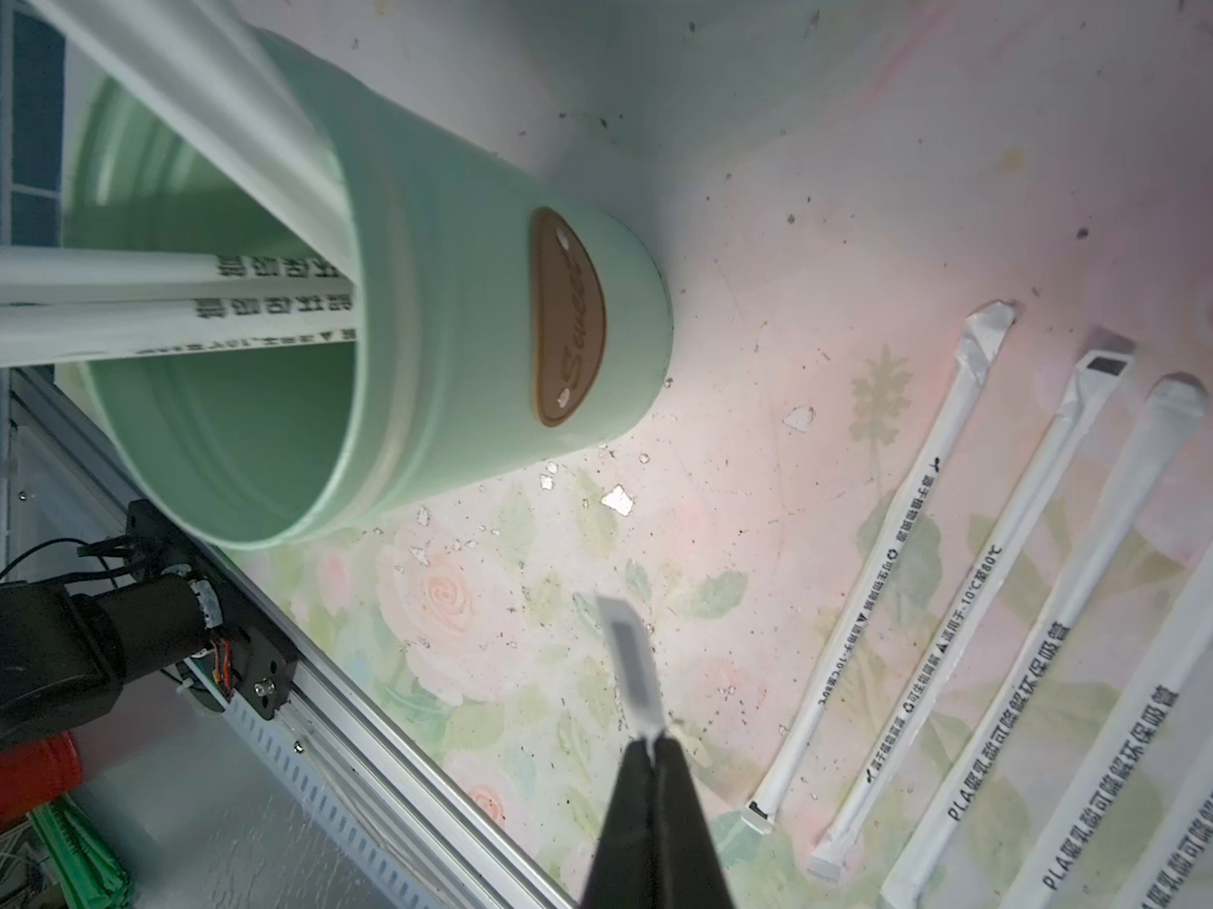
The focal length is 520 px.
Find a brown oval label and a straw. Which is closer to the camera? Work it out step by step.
Brown oval label: at (563, 275), depth ≈ 14.8 cm
Straw: at (989, 323), depth ≈ 18.6 cm
Comparison: 14.8 < 18.6
Answer: brown oval label
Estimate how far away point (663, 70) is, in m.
0.216
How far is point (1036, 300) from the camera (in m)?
0.181
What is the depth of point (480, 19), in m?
0.244
